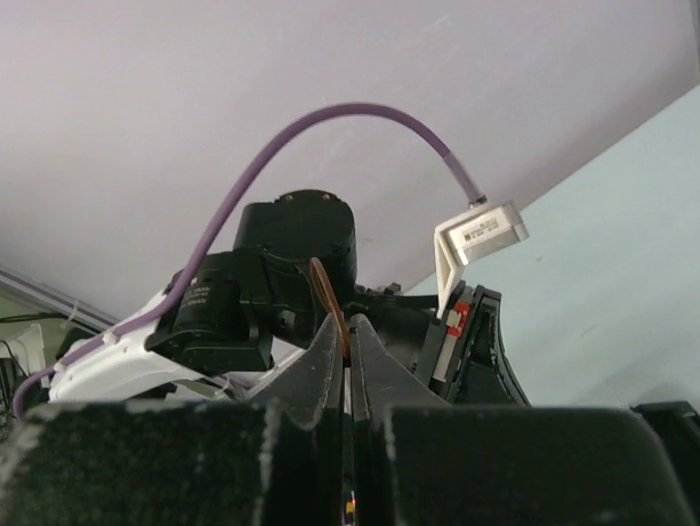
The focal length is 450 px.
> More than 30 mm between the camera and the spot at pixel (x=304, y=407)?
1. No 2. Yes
2
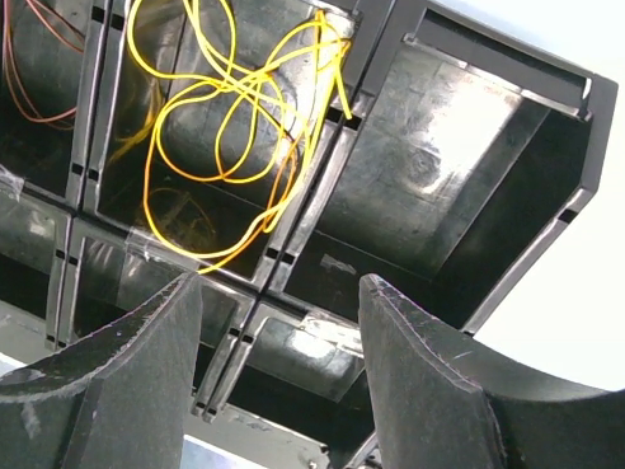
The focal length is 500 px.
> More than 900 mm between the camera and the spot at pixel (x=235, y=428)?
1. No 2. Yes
1
